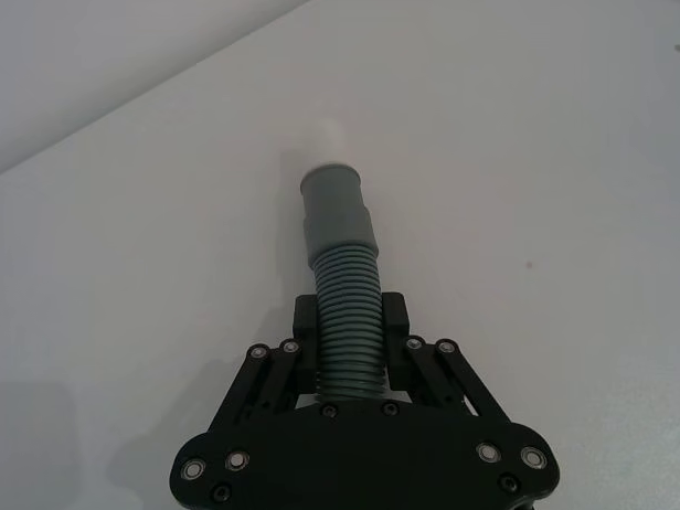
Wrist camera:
How much distance lies between point (176,131) and point (573,493), point to point (inches)?
Answer:
9.7in.
From the camera, how far is point (580,232) (inches)?
Answer:
7.5in.
Is it point (224,138) or point (573,493) that's farther from the camera?
Answer:
Point (224,138).
